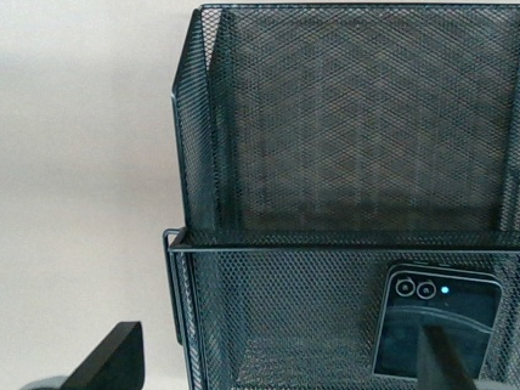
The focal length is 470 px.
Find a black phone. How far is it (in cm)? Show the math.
Position in the image: (457, 300)
Opposite edges: (380, 316), (491, 332)
Size in pixels = √((491 − 380)² + (332 − 316)²) = 112 px
Real size ≈ 7.2 cm
Distance = focal length × real size ÷ size in pixels = 470 × 7.2 ÷ 112 = 30.2 cm
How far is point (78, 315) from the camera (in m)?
0.479
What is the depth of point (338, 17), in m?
0.377
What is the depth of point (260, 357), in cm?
45.3
